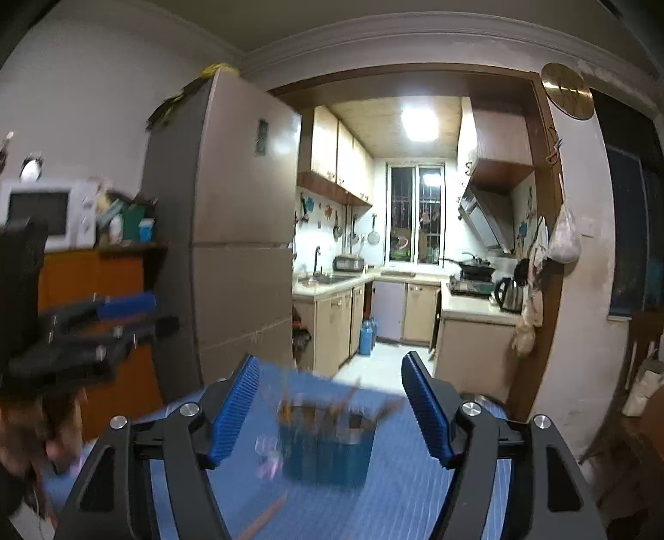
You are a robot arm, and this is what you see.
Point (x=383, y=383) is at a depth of 2.0 meters.
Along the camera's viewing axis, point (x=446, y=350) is 1.4 meters out.
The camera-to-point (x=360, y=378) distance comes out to 2.1 meters.
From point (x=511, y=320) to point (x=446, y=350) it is 0.4 meters.
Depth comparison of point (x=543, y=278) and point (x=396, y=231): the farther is point (x=396, y=231).
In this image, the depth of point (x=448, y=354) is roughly 1.4 meters.
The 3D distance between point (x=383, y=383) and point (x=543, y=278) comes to 1.5 meters.
